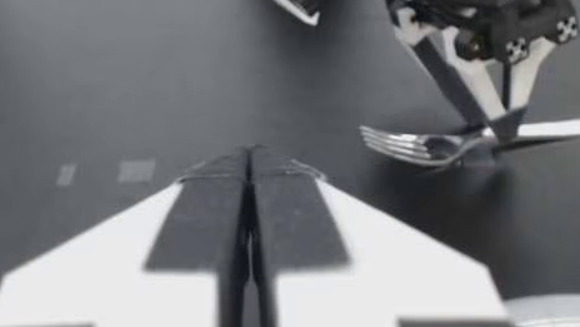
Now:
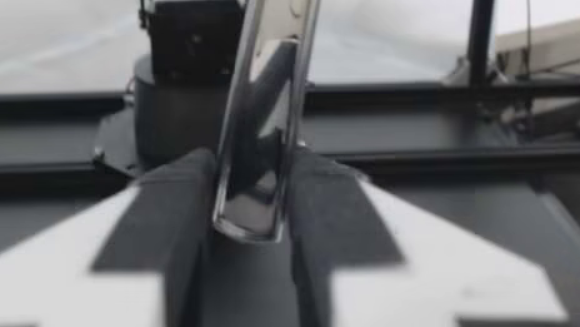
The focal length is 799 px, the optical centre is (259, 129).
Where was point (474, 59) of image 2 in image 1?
out of view
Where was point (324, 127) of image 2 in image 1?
out of view
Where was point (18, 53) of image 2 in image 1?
out of view
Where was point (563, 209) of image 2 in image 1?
out of view
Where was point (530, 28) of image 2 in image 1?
out of view
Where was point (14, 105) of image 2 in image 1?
out of view
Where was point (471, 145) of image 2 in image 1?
out of view
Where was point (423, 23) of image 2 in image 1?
out of view
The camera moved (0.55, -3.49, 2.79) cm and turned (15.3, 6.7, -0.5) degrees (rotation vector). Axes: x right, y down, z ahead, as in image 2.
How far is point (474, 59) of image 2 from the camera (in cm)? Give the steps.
Same point in image 1: out of view, so can't triangulate
Depth ≈ 89.3 cm
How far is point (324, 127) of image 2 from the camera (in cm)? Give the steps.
Same point in image 1: out of view, so can't triangulate
Depth ≈ 82.5 cm
